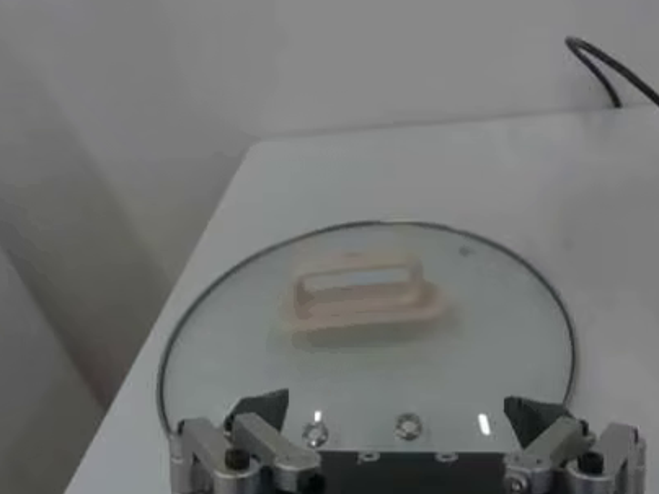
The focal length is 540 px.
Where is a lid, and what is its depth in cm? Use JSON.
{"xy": [393, 318], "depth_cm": 34.3}
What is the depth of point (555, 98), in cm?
64.9
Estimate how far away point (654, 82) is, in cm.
63.8
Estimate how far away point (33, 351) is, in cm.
66.9
